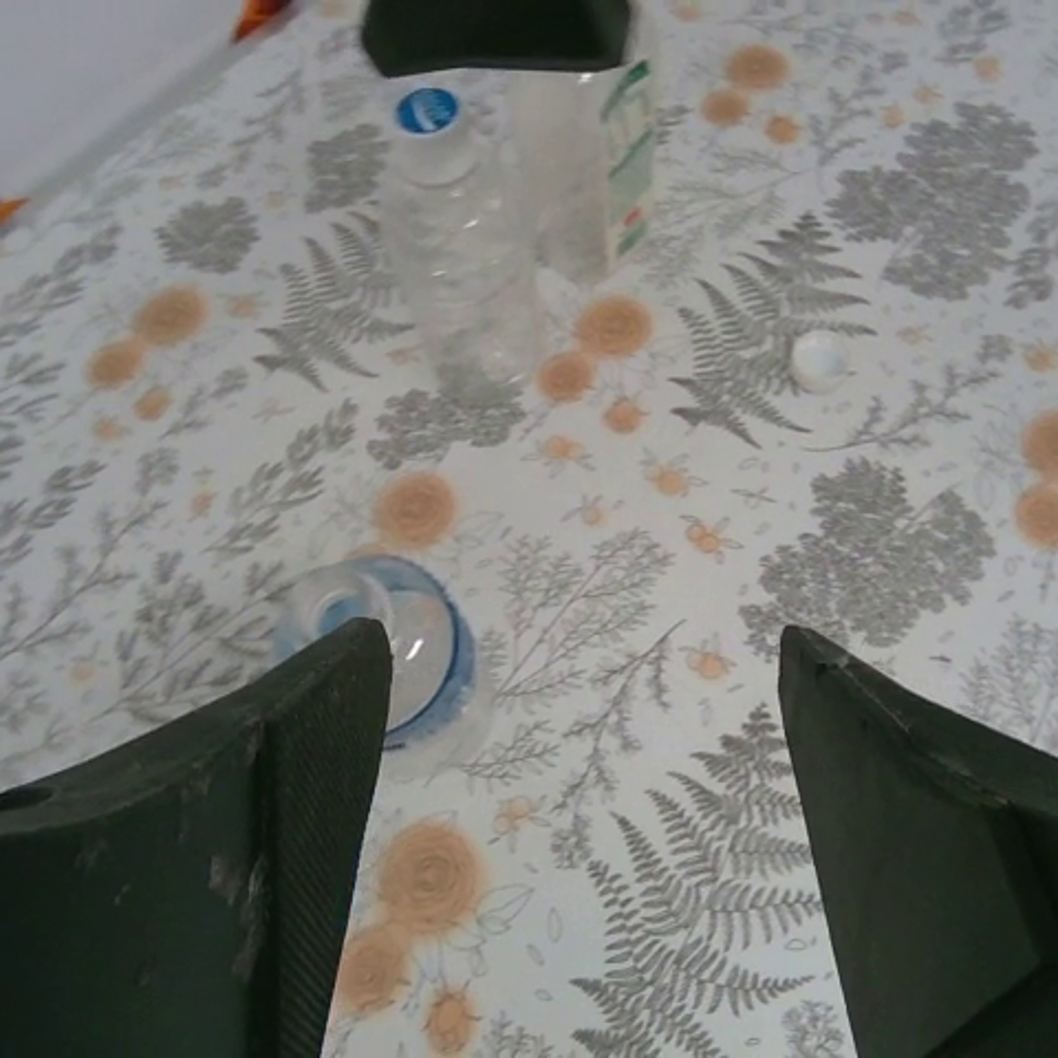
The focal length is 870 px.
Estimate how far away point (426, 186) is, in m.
0.331
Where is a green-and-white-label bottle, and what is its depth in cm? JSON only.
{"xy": [618, 155], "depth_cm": 40.4}
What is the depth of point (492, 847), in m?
0.370
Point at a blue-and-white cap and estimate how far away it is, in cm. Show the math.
Position in the image: (428, 106)
Endpoints: (425, 89), (440, 180)
Apparent size = √((440 − 425)² + (180 − 89)²) = 92 px
True size ≈ 3.3 cm
Distance from the camera = focal length × true size ÷ apparent size = 870 × 3.3 ÷ 92 = 31.2 cm
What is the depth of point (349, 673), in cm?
12.6
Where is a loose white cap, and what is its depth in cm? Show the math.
Position in the image: (821, 360)
Endpoints: (809, 334), (826, 391)
Apparent size = √((826 − 809)² + (391 − 334)²) = 59 px
True size ≈ 3.1 cm
Distance from the camera = focal length × true size ÷ apparent size = 870 × 3.1 ÷ 59 = 45.7 cm
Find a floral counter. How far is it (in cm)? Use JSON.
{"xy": [1021, 243], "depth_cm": 48.0}
